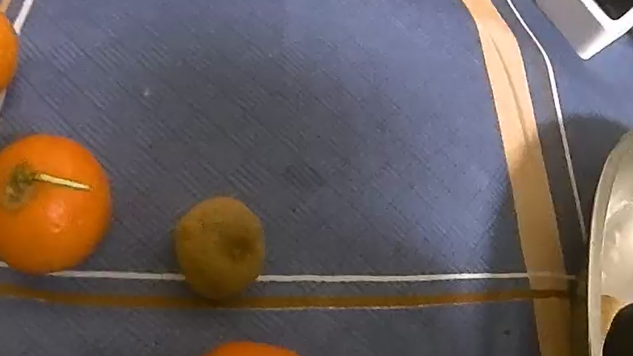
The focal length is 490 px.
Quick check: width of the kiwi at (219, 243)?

2.5 centimetres

